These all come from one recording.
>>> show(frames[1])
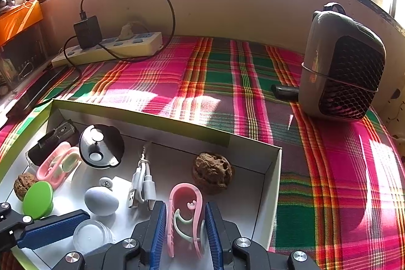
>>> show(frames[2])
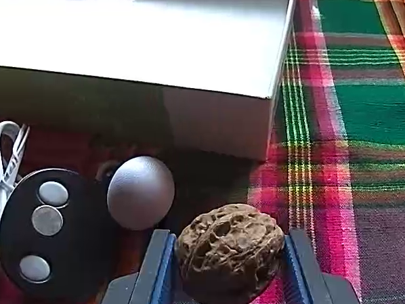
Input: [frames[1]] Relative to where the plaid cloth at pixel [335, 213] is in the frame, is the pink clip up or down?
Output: Up
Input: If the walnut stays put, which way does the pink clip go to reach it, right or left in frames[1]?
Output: Right
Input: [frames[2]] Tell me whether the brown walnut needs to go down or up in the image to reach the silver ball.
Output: Up
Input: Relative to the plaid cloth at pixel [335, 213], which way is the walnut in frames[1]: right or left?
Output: Left
